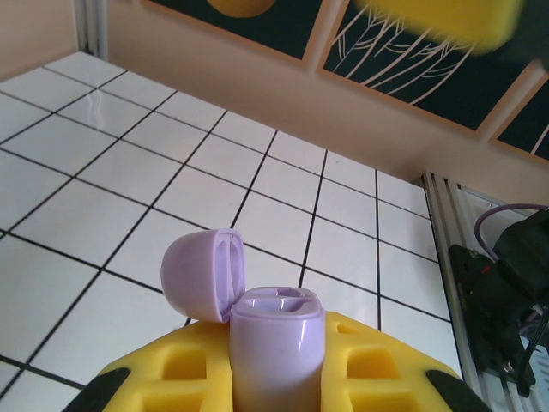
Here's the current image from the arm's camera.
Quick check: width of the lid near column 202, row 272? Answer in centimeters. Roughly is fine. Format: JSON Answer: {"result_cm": 2}
